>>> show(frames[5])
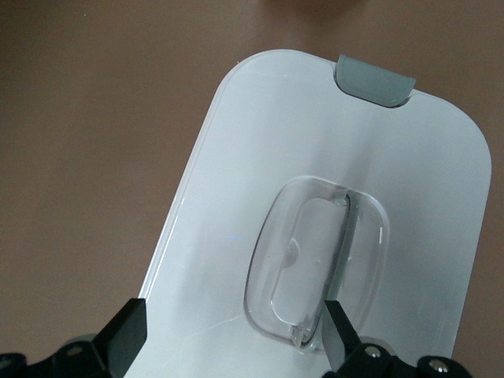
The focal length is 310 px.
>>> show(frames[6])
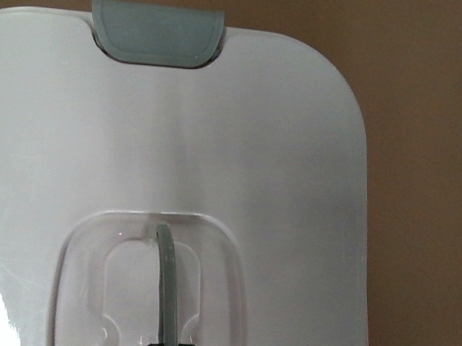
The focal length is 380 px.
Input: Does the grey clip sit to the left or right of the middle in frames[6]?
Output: left
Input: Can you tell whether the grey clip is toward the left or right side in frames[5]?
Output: right
